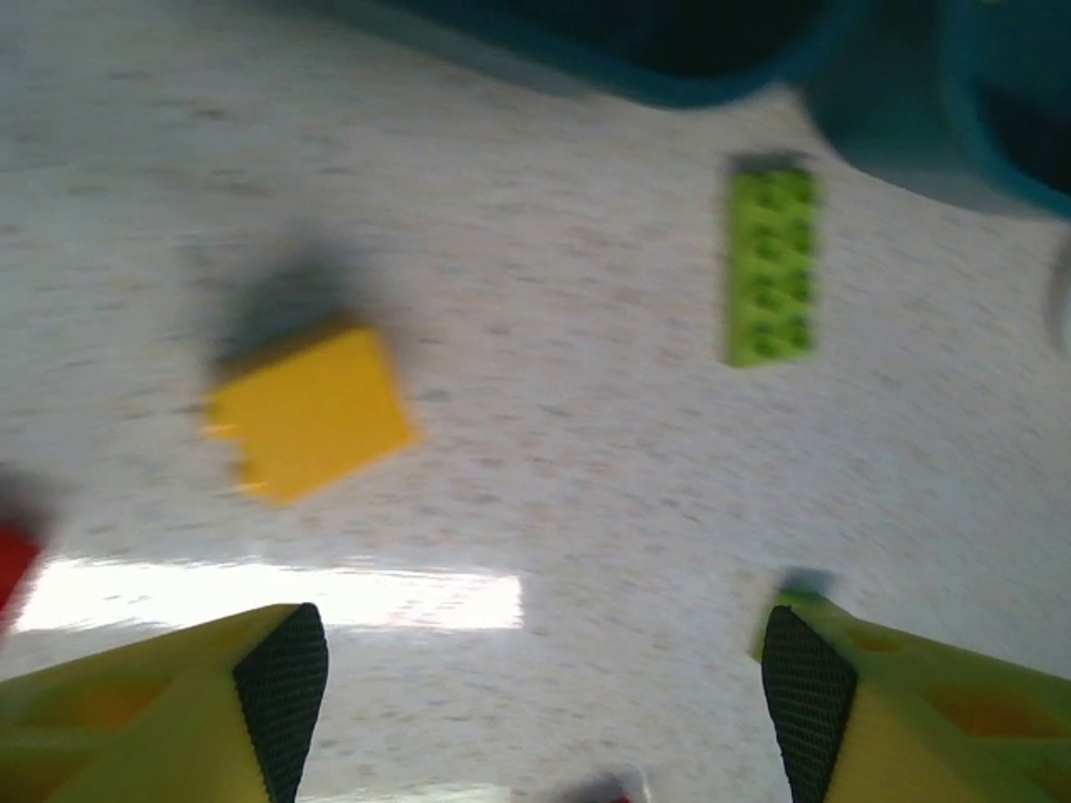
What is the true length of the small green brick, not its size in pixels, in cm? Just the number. 6.2
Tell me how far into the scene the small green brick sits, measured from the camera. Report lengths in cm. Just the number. 20.8
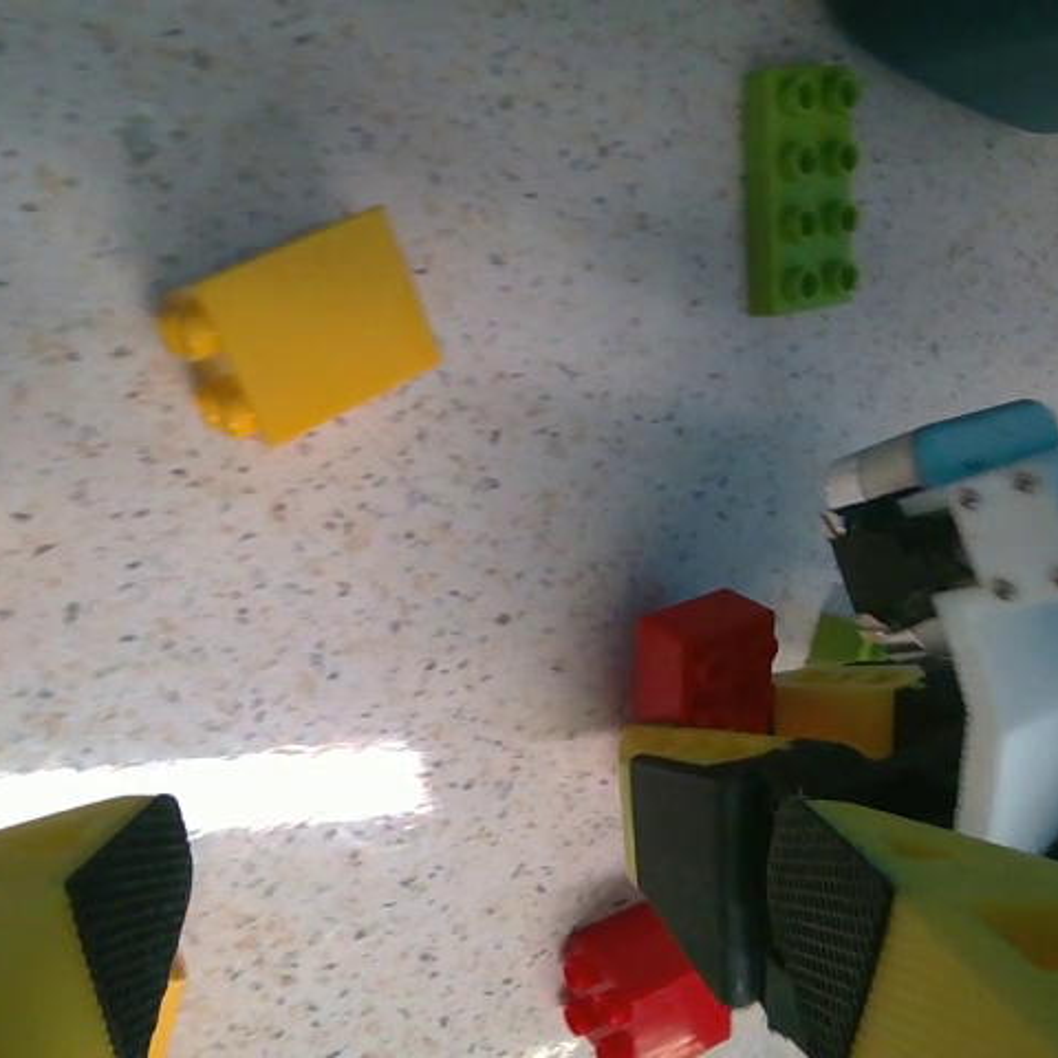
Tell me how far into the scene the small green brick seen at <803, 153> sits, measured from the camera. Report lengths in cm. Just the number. 22.9
